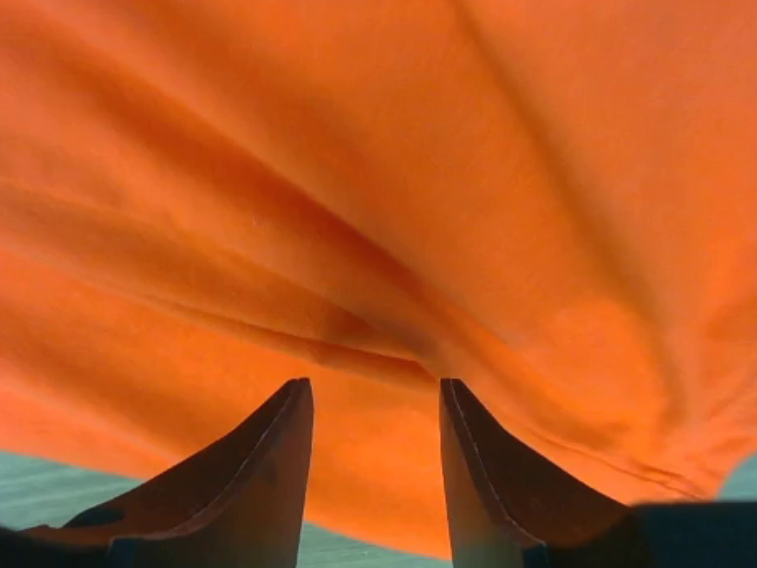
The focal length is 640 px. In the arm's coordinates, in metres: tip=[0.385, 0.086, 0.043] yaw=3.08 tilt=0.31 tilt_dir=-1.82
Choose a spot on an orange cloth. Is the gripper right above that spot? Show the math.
Orange cloth: at (581, 165)
Where the gripper would land: (370, 330)
Error right in the image ~ 0.050 m
Error up in the image ~ 0.044 m
Image right, in the arm's axes = (cos(yaw), sin(yaw)) = (cos(3.08), sin(3.08)) = (-0.998, 0.062)
Image up, in the arm's axes = (-sin(yaw), cos(yaw)) = (-0.062, -0.998)
Move = error right * image right + error up * image up = 0.050 * (-0.998, 0.062) + 0.044 * (-0.062, -0.998) = (-0.053, -0.041) m
Target = tip + move = (0.385, 0.086) + (-0.053, -0.041) = (0.332, 0.045) m
Length of the move = sqrt((-0.053)**2 + (-0.041)**2) = 0.067 m
Lined up (within 0.02 m)? 0.067 >= 0.02, so no
